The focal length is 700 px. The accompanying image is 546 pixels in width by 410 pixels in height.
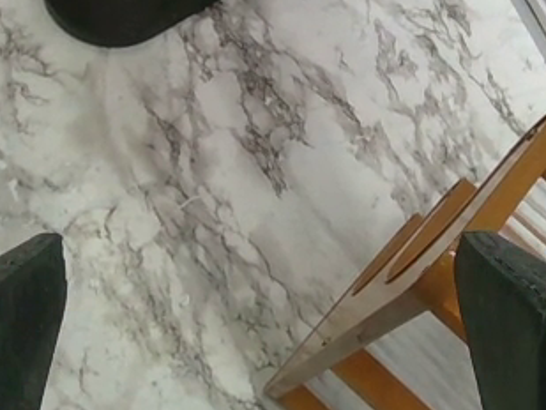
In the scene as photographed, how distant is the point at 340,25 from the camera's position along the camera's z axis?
664 mm

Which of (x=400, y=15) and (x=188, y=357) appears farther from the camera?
(x=400, y=15)

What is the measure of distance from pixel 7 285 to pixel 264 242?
44.9 centimetres

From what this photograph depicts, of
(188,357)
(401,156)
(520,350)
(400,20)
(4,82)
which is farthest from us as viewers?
(400,20)

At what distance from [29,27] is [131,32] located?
87 mm

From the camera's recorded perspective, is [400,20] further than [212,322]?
Yes

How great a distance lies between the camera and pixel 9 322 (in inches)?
4.72

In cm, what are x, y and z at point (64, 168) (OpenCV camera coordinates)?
(-16.5, -2.9, 55.3)

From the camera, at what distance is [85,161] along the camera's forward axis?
559 millimetres

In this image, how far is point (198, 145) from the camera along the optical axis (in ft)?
1.920

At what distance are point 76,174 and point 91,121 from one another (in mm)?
49

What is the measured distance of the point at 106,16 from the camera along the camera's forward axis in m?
0.595

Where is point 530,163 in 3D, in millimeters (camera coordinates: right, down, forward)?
(101, -16, 269)

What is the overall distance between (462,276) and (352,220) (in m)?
0.445

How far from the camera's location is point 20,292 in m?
0.124

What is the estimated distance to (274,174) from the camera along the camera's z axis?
590 mm

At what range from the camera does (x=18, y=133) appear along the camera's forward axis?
0.556m

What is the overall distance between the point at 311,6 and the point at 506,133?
0.736ft

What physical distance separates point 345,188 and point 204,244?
133mm

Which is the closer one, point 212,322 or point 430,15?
point 212,322

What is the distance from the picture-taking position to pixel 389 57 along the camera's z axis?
2.175 feet

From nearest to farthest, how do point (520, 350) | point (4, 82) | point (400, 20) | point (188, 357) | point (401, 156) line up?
point (520, 350)
point (188, 357)
point (4, 82)
point (401, 156)
point (400, 20)

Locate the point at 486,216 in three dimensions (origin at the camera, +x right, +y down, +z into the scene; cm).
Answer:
(7.9, 0.4, 25.5)
